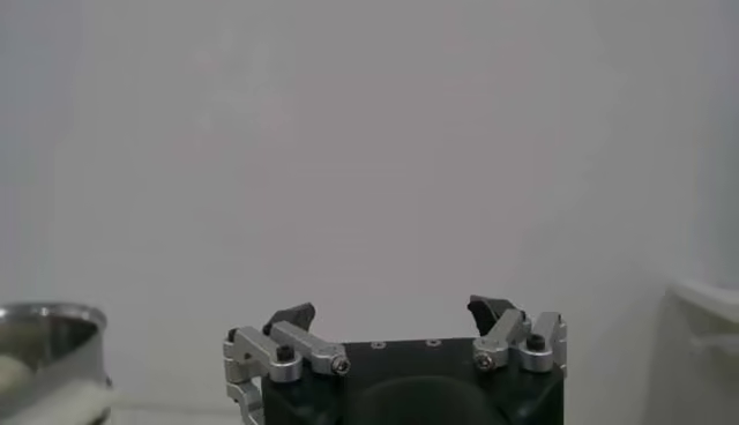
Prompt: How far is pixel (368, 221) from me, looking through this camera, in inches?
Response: It's about 20.7 in away.

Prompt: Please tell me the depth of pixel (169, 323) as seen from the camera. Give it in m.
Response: 0.586 m.

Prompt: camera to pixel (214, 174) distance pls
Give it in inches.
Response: Roughly 21.6 in.

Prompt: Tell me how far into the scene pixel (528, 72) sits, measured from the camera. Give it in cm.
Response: Approximately 47.7 cm.

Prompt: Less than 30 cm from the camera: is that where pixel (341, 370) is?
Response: Yes.

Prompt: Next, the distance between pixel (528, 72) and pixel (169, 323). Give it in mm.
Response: 628 mm

